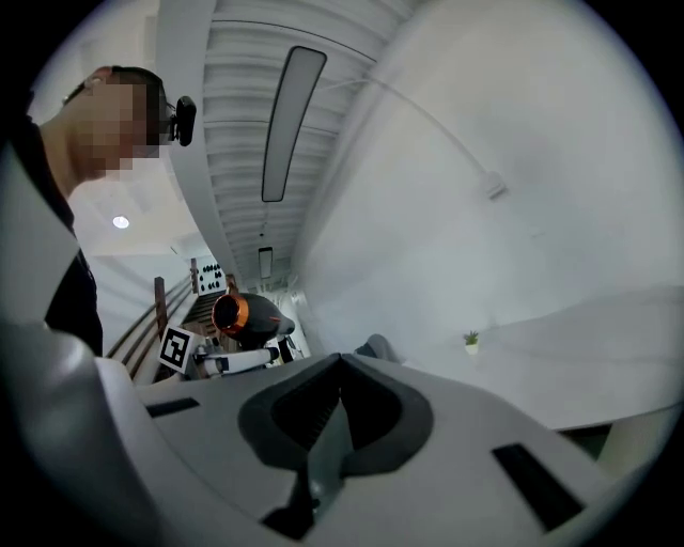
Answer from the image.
How far away does the spot at pixel [441, 139] sit from the point where this was shot?
585 mm
is the spot at pixel [362, 156] behind the spot at pixel [410, 228] depth-wise
yes
Camera distance of the spot at pixel [306, 230]?
2292 mm
what is distance between the spot at pixel [410, 228] and the spot at pixel [441, 139]
503 mm
If I'm looking through this camera, how far away is the spot at pixel [476, 329]?
641 mm
When you look at this picture and think about how far things are from the camera, which would you say is nearer, the spot at pixel [413, 298] or the spot at pixel [366, 198]?
the spot at pixel [413, 298]
